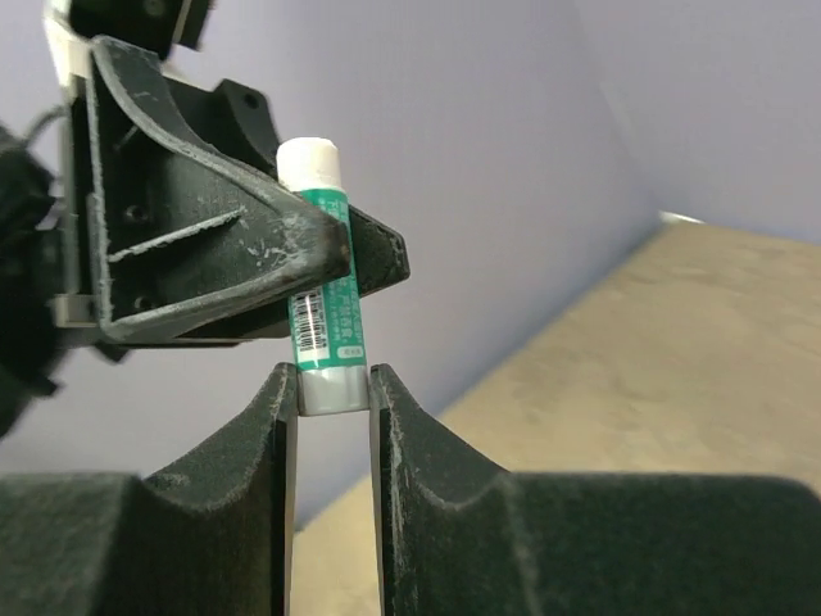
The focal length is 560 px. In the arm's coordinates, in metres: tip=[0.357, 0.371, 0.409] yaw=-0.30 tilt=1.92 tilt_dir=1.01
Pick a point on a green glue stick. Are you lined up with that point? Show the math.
Green glue stick: pixel (325, 308)
Going straight down, the gripper lands at: (334, 414)
Offset right in the image ~ 0.014 m
Offset up in the image ~ 0.004 m
Image right, in the arm's axes = (cos(yaw), sin(yaw)) = (cos(-0.30), sin(-0.30)) = (0.955, -0.296)
Image up, in the arm's axes = (-sin(yaw), cos(yaw)) = (0.296, 0.955)
Move = offset right * image right + offset up * image up = 0.014 * (0.955, -0.296) + 0.004 * (0.296, 0.955) = (0.015, 0.000) m
Target = tip + move = (0.357, 0.371) + (0.015, 0.000) = (0.372, 0.371) m
Distance to move = sqrt(0.015**2 + 0.000**2) = 0.015 m
Lined up (within 0.02 m)? 0.015 < 0.02, so yes
